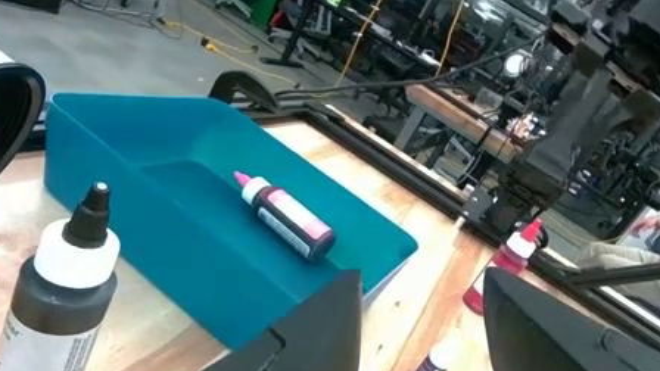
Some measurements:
Q1. Are my fingertips within 11 cm of the small bottle located at 67,283? Yes or no?
A1. no

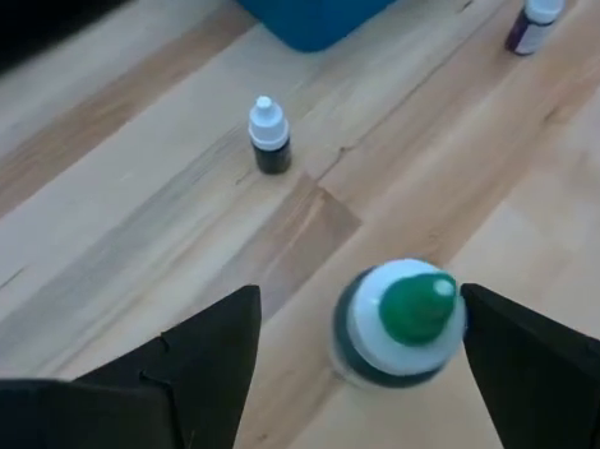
Q2. Are my fingertips within 20 cm of the small bottle located at 267,121? Yes or no?
A2. yes

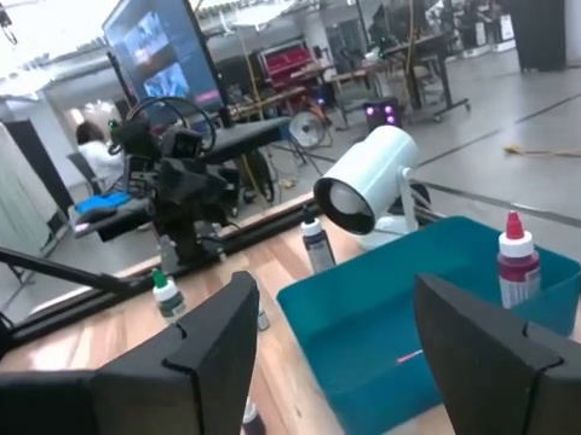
Q3. Are my fingertips within 20 cm of the red-capped bottle located at 517,259? Yes or no?
A3. no

